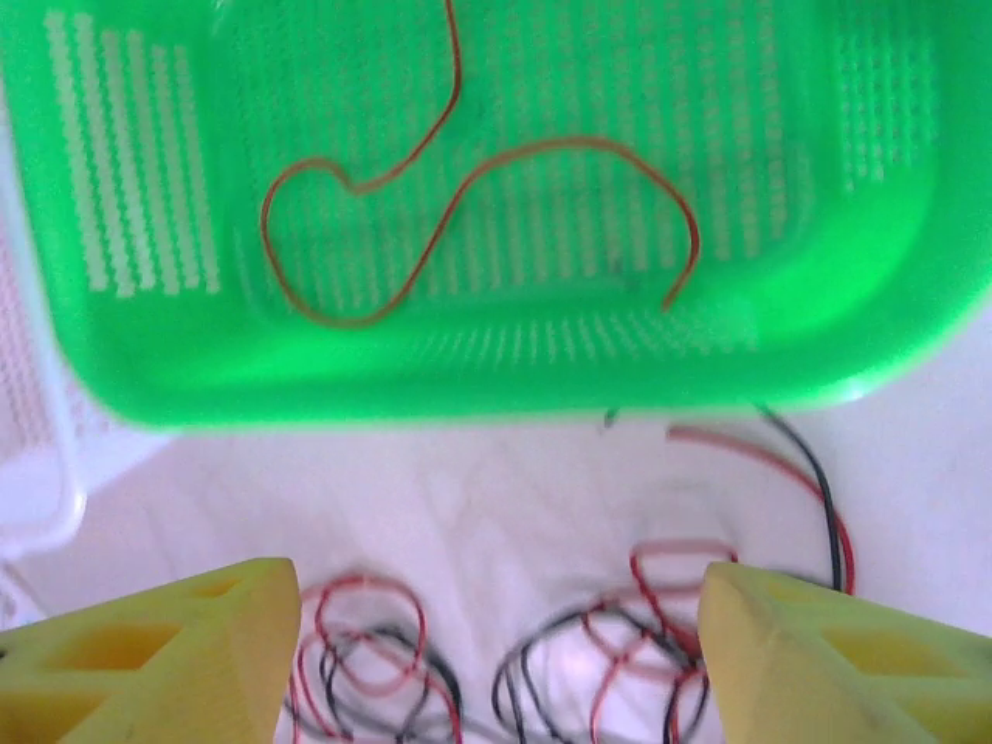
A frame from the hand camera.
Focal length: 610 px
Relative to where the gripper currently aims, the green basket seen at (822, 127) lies twelve centimetres to the right and five centimetres up.
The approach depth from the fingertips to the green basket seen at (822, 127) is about eighteen centimetres.
